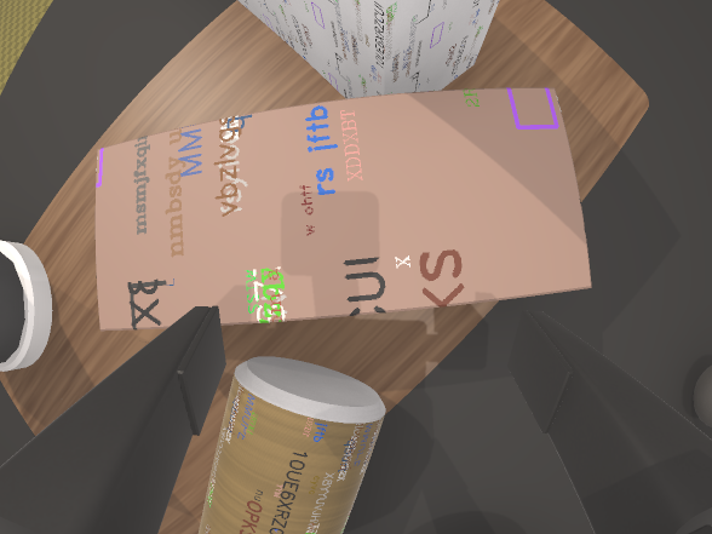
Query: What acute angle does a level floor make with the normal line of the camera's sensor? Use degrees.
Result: 86
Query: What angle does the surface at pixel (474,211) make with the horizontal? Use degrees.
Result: 0
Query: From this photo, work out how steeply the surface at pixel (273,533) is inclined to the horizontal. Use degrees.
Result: 7
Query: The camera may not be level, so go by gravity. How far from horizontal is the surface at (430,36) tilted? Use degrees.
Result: 90
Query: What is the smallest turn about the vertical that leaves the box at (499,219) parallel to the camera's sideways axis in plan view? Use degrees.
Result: 5
